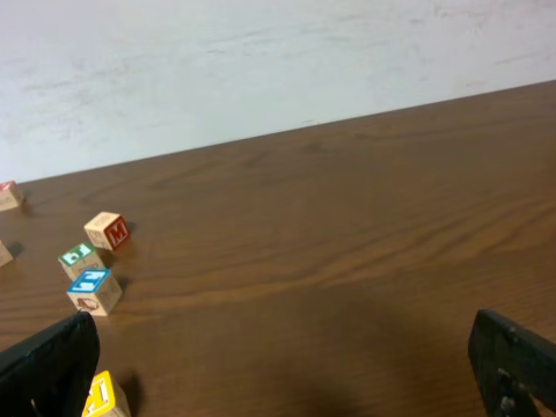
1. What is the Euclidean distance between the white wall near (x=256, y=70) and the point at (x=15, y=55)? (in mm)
329
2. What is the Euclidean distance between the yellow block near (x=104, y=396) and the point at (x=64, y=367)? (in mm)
188
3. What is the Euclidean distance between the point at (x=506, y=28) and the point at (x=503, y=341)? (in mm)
622
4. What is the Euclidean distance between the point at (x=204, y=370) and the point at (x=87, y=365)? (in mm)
206
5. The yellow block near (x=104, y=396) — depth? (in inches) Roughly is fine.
9
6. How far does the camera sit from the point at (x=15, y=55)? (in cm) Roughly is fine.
51
